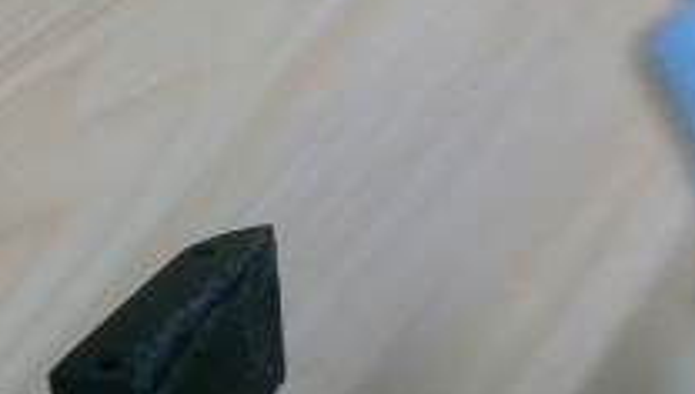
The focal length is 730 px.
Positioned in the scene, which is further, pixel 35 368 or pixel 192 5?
pixel 192 5

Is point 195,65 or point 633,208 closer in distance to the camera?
point 633,208

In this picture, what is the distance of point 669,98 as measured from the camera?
0.145 m

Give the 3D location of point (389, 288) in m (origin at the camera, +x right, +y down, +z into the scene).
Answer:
(0.008, 0.017, 0.134)

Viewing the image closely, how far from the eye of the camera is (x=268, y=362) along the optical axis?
89mm

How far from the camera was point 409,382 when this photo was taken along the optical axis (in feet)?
0.413

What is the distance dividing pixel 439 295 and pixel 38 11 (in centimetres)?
10.7

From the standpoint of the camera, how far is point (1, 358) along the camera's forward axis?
0.136 meters

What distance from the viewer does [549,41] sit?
155 millimetres

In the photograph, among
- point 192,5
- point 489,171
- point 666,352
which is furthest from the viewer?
point 192,5

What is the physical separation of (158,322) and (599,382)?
0.083m

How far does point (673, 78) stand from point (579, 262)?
0.153 ft

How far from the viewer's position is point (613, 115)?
145mm

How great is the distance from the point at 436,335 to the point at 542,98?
56 mm

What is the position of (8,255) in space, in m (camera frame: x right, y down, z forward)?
(-0.060, 0.011, 0.145)

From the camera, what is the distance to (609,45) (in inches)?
6.05

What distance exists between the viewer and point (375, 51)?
0.520 feet

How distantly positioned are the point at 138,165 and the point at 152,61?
0.081 feet

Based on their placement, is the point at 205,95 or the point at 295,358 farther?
the point at 205,95

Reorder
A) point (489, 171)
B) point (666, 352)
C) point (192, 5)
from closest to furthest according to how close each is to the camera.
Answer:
point (666, 352), point (489, 171), point (192, 5)

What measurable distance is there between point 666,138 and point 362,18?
2.79 inches

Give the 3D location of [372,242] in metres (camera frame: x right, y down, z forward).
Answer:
(0.005, 0.009, 0.139)

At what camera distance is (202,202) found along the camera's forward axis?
0.480ft
